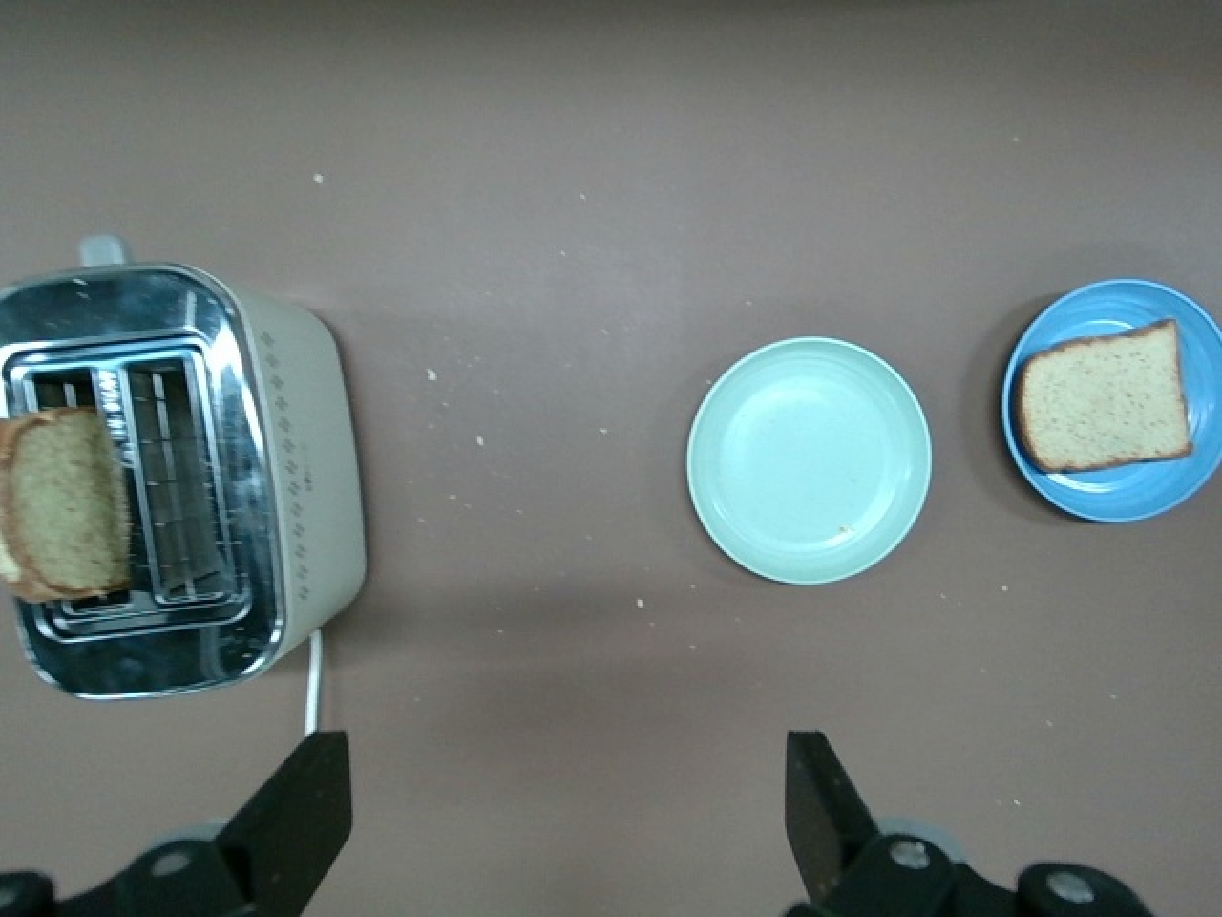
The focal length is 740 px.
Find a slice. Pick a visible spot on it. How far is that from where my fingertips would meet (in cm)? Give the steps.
Where the fingertips would meet: at (570, 746), depth ≈ 16.4 cm
Slice: at (1100, 402), depth ≈ 60.1 cm
Forward = object depth - fingertip depth = 60.1 - 16.4 = 43.7 cm
Right of the fingertips ≈ 40.7 cm
Down from the fingertips ≈ -11.5 cm
Total distance = √(forward² + right² + down²) = √(43.7² + 40.7² + (-11.5)²) = 60.8 cm
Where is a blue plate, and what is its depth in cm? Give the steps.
Location: (1110, 306)
Edge pixels: (1111, 279), (1111, 520)
Apparent span = 520 - 279 = 241 px
Real span ≈ 19.7 cm
Distance from the camera = focal length × real span / apparent span = 740 × 19.7 / 241 = 60.5 cm
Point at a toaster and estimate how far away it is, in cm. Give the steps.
Location: (214, 381)
Edge pixels: (166, 264), (198, 689)
Apparent span = √((198 - 166)² + (689 - 264)²) = 426 px
Real span ≈ 24.3 cm
Distance from the camera = focal length × real span / apparent span = 740 × 24.3 / 426 = 42.2 cm
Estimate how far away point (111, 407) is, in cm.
41.4
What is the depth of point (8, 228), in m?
0.576
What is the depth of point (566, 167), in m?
0.591
